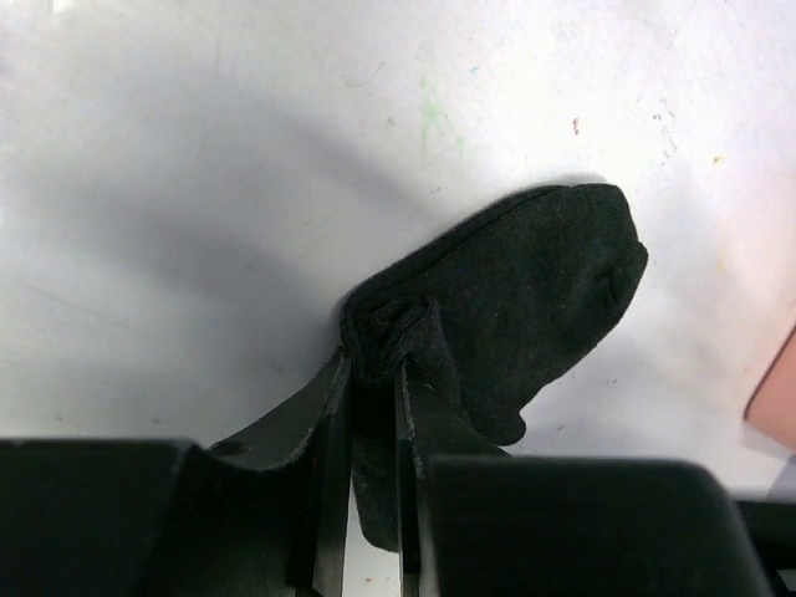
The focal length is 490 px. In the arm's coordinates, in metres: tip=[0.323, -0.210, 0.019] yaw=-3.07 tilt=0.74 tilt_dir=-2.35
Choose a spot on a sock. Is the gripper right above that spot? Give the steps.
Sock: at (495, 307)
Where the gripper would land: (376, 359)
Gap right in the picture ≈ 0.050 m
Gap up in the picture ≈ 0.003 m
Picture right, in the arm's axes = (cos(yaw), sin(yaw)) = (cos(-3.07), sin(-3.07)) = (-0.997, -0.072)
Picture up, in the arm's axes = (-sin(yaw), cos(yaw)) = (0.072, -0.997)
Move = gap right × picture right + gap up × picture up = 0.050 × (-0.997, -0.072) + 0.003 × (0.072, -0.997) = (-0.050, -0.007) m
Target = tip + move = (0.323, -0.210) + (-0.050, -0.007) = (0.273, -0.217) m
Distance to move = √((-0.050)² + (-0.007)²) = 0.050 m
Lined up (within 0.02 m)? 0.050 ≥ 0.02, so no
